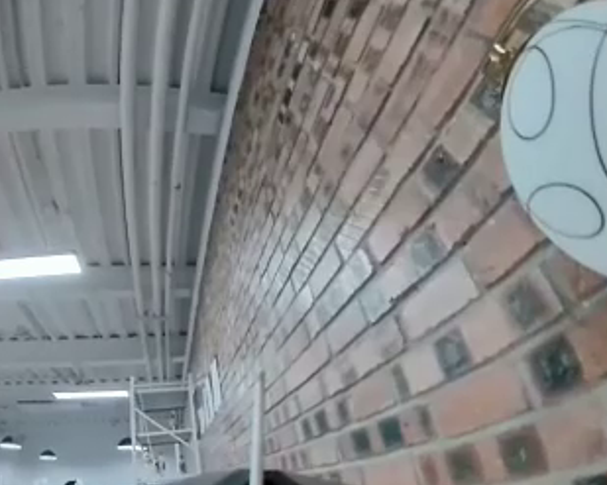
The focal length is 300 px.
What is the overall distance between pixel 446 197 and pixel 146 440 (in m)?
3.06

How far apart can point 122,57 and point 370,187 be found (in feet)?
4.47

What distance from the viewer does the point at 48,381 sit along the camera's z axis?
3.37 metres

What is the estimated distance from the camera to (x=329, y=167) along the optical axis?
1.899ft

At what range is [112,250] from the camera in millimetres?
2444

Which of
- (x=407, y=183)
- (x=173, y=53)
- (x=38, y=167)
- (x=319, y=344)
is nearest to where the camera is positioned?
(x=407, y=183)

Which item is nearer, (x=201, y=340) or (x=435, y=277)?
(x=435, y=277)

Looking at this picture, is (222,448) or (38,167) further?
(38,167)

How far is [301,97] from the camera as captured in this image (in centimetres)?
70.5

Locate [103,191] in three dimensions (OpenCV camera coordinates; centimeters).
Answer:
(-150.0, -45.9, 200.8)

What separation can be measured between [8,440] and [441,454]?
6.14m

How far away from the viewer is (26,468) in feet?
8.44

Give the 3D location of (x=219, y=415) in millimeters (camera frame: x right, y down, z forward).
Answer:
(-466, 967, 1434)

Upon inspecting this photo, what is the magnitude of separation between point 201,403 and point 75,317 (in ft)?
7.19

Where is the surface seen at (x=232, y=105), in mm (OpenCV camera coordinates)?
(-317, -667, 1390)

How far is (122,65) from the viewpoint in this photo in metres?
1.18

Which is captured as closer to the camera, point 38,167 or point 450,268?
point 450,268

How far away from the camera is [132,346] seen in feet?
11.44

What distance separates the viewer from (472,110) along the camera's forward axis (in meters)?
0.31

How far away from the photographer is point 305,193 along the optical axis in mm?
660

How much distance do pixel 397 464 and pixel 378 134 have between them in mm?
476

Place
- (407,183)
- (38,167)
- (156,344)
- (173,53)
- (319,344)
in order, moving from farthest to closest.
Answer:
1. (156,344)
2. (38,167)
3. (173,53)
4. (319,344)
5. (407,183)

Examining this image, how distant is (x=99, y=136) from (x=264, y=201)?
1.58 metres
